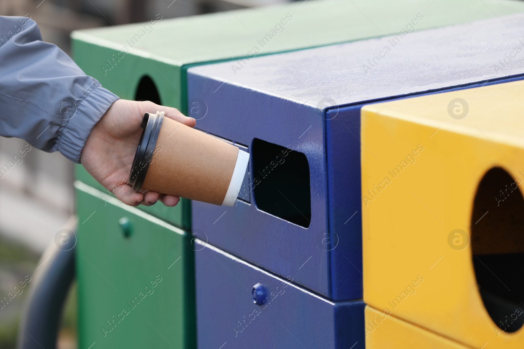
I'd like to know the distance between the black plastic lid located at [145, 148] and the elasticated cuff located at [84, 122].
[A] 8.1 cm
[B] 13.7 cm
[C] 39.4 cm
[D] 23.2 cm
[B] 13.7 cm

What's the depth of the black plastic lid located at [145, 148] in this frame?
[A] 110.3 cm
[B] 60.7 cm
[A] 110.3 cm

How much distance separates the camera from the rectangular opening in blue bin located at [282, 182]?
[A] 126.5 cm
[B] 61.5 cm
[A] 126.5 cm

